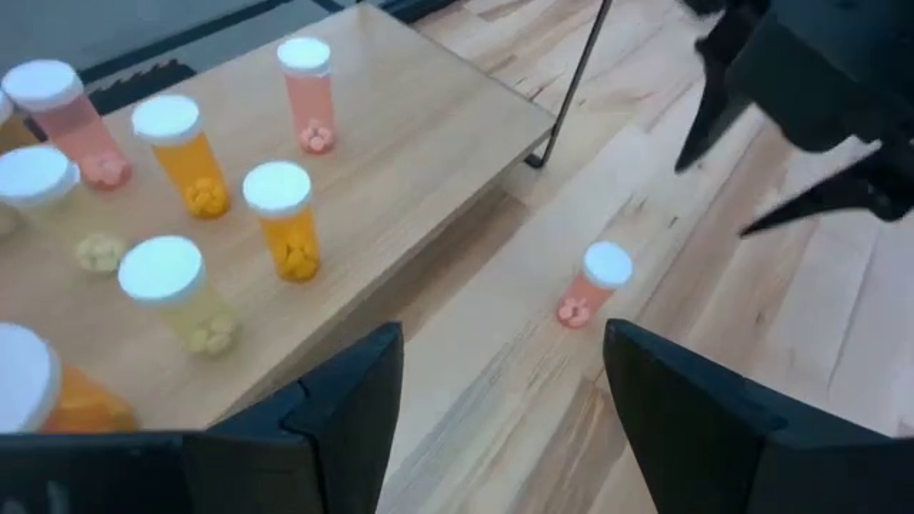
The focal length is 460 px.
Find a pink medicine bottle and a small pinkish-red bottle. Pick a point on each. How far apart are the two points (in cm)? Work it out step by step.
Pink medicine bottle: pixel (604, 276), depth ≈ 24.6 cm
Small pinkish-red bottle: pixel (43, 84), depth ≈ 19.9 cm
Offset in the image plane ≈ 27.1 cm
Depth offset = 24.6 - 19.9 = 4.7 cm
Total distance = sqrt(offset in the image plane^2 + depth offset^2) = sqrt(27.1^2 + 4.7^2) = 27.5 cm
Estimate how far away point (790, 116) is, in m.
0.170
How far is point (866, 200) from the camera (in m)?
0.204
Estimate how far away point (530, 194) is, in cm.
35.2
